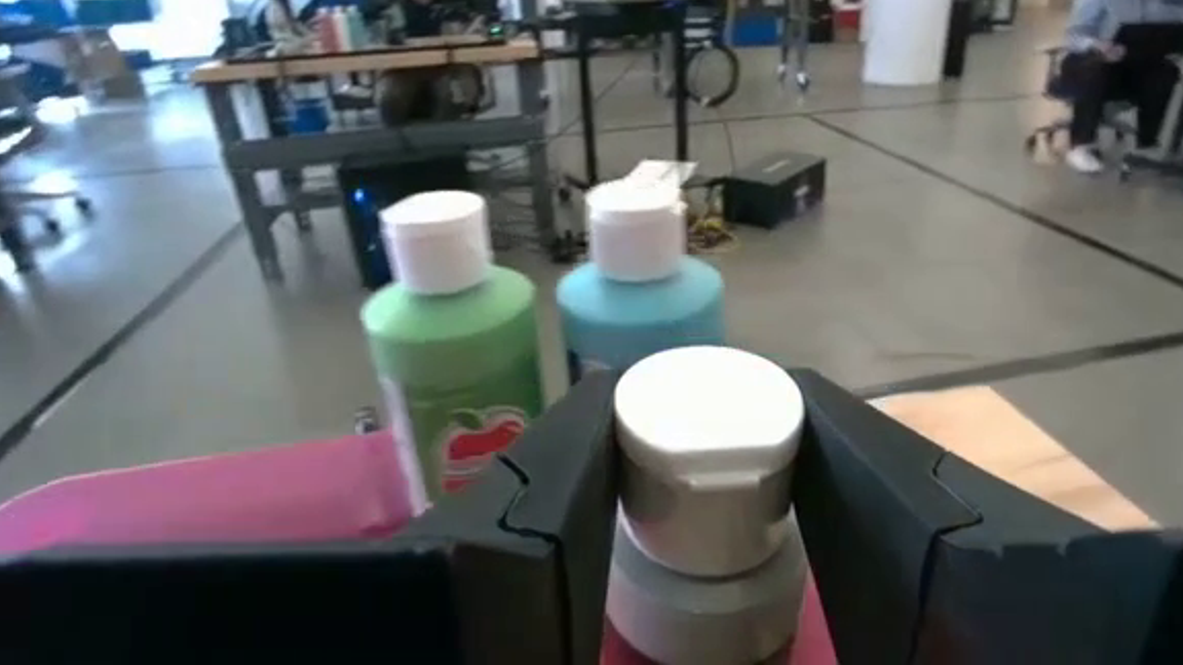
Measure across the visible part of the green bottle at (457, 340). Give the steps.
Real size ≈ 4.6 cm
Edge pixels: (374, 364), (534, 319)
Size in the image = sqrt((534 - 374)^2 + (364 - 319)^2) = 166 px
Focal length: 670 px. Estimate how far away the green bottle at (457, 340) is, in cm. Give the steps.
Depth = focal length * real size / size in the image = 670 * 4.6 / 166 = 18.6 cm
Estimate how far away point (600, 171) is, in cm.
333.8
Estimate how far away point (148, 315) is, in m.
2.420
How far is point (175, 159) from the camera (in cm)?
434.6
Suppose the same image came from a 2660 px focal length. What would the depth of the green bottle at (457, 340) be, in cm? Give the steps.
Depth = focal length * real size / size in the image = 2660 * 4.6 / 166 = 73.7 cm
